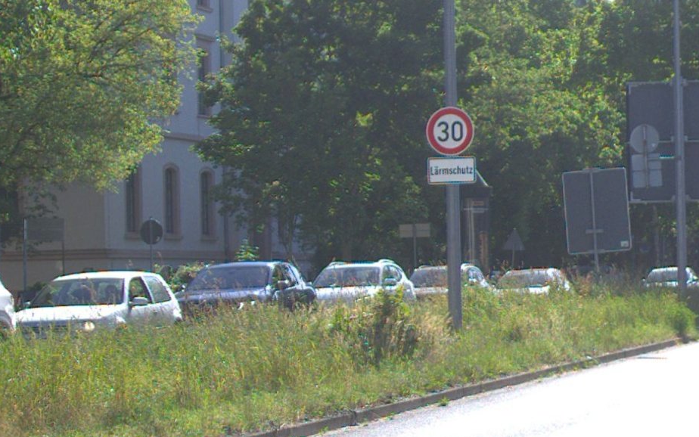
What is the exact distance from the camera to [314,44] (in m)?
76.5

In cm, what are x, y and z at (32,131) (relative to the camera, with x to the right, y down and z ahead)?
(-740, -200, 6109)

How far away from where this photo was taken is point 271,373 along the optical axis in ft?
74.0

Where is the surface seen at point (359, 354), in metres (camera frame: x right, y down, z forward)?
(0.10, 1.32, 25.33)

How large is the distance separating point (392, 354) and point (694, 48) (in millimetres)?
37820

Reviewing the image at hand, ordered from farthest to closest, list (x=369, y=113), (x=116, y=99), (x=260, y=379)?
(x=369, y=113)
(x=116, y=99)
(x=260, y=379)

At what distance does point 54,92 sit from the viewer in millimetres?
63408

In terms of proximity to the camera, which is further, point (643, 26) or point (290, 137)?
point (290, 137)

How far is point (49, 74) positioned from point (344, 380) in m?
38.4

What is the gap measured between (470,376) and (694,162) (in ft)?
105

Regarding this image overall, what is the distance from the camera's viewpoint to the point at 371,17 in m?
78.3

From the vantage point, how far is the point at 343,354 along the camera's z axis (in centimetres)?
2513

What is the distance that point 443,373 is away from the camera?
27.3m

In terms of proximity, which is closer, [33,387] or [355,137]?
[33,387]

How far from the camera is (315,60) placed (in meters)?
71.8

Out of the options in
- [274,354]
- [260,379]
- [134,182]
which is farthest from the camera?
[134,182]

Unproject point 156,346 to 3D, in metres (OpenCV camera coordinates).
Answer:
(-1.62, 1.08, 21.99)

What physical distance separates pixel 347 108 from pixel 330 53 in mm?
4260

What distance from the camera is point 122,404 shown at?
62.0 feet

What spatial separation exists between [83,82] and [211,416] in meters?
42.3

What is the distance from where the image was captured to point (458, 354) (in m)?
28.4

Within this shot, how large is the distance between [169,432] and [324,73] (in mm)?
57545
